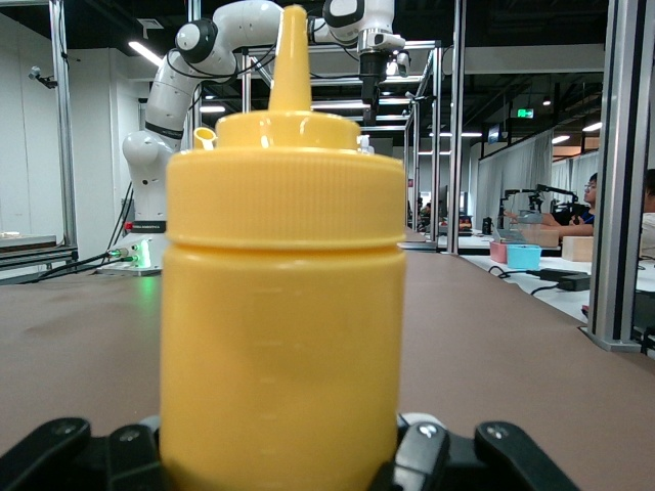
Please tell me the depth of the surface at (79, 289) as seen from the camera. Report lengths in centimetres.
88 centimetres.
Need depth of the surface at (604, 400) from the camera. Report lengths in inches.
15 inches.
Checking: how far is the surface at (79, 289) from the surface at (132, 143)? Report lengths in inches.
16 inches.
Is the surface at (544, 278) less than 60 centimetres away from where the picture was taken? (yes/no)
No.
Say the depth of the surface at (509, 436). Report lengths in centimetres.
10 centimetres.
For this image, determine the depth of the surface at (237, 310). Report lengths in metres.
0.08 metres.
